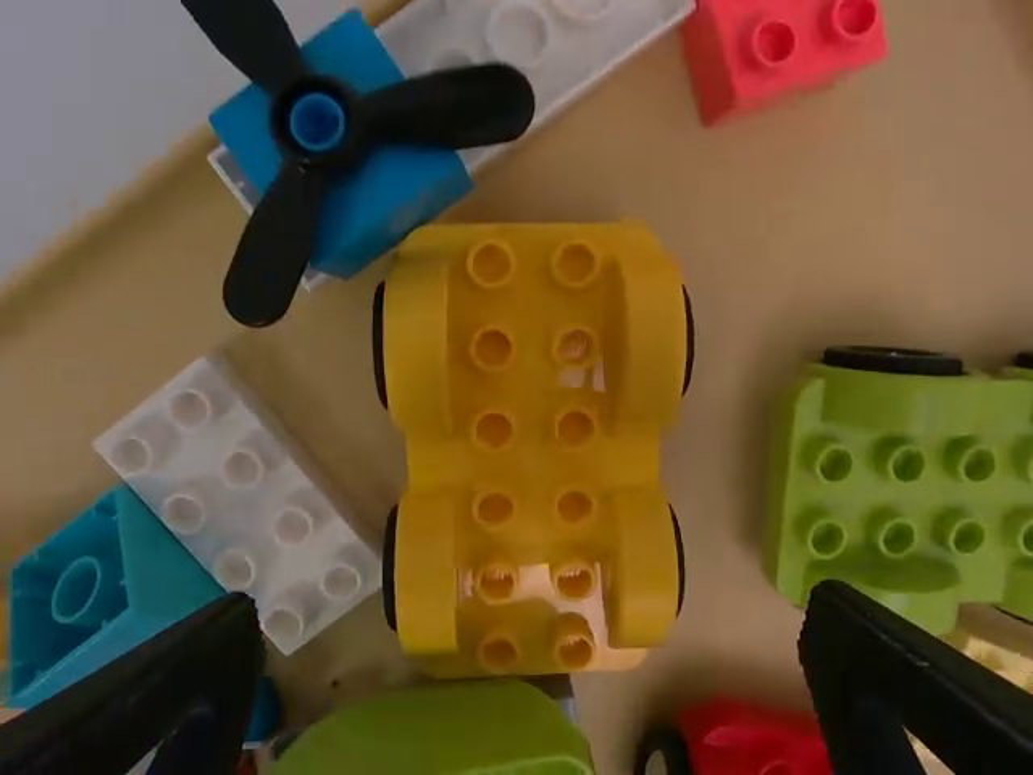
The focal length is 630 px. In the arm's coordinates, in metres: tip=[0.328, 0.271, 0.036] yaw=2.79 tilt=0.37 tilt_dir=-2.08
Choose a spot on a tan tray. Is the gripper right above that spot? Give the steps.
Tan tray: pixel (749, 210)
Where the gripper would land: (522, 543)
Error right in the picture ~ 0.055 m
Error up in the picture ~ 0.071 m
Picture right, in the arm's axes = (cos(yaw), sin(yaw)) = (cos(2.79), sin(2.79)) = (-0.939, 0.344)
Picture up, in the arm's axes = (-sin(yaw), cos(yaw)) = (-0.344, -0.939)
Move = error right * picture right + error up * picture up = 0.055 * (-0.939, 0.344) + 0.071 * (-0.344, -0.939) = (-0.076, -0.048) m
Goal = tip + move = (0.328, 0.271) + (-0.076, -0.048) = (0.252, 0.223) m
Length of the move = sqrt((-0.076)**2 + (-0.048)**2) = 0.090 m
Lined up (within 0.02 m)? 0.090 >= 0.02, so no
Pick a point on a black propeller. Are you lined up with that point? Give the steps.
Black propeller: pixel (320, 128)
Where the gripper would land: (522, 543)
Error right in the picture ~ -0.034 m
Error up in the picture ~ 0.077 m
Picture right, in the arm's axes = (cos(yaw), sin(yaw)) = (cos(2.79), sin(2.79)) = (-0.939, 0.344)
Picture up, in the arm's axes = (-sin(yaw), cos(yaw)) = (-0.344, -0.939)
Move = error right * picture right + error up * picture up = -0.034 * (-0.939, 0.344) + 0.077 * (-0.344, -0.939) = (0.005, -0.084) m
Goal = tip + move = (0.328, 0.271) + (0.005, -0.084) = (0.333, 0.187) m
Length of the move = sqrt(0.005**2 + (-0.084)**2) = 0.084 m
Lined up (within 0.02 m)? 0.084 >= 0.02, so no
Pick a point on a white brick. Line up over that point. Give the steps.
White brick: pixel (241, 499)
Where the gripper would land: (522, 543)
Error right in the picture ~ -0.062 m
Error up in the picture ~ 0.007 m
Picture right, in the arm's axes = (cos(yaw), sin(yaw)) = (cos(2.79), sin(2.79)) = (-0.939, 0.344)
Picture up, in the arm's axes = (-sin(yaw), cos(yaw)) = (-0.344, -0.939)
Move = error right * picture right + error up * picture up = -0.062 * (-0.939, 0.344) + 0.007 * (-0.344, -0.939) = (0.056, -0.028) m
Goal = tip + move = (0.328, 0.271) + (0.056, -0.028) = (0.384, 0.243) m
Length of the move = sqrt(0.056**2 + (-0.028)**2) = 0.063 m
Lined up already (within 0.02 m)? 0.063 >= 0.02, so no
